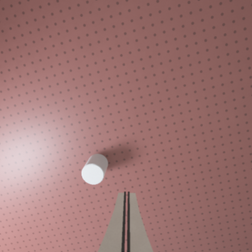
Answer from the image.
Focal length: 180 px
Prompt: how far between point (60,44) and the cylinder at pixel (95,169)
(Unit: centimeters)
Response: Around 26.5 centimeters, point to point.

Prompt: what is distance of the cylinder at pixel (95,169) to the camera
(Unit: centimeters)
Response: That's 36.8 centimeters.

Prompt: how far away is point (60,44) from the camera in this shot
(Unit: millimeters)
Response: I'd say 365 millimeters.

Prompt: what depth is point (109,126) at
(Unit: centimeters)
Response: 40.1 centimeters from the camera.

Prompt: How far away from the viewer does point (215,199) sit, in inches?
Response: 17.0 inches.

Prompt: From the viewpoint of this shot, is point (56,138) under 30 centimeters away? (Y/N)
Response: N.

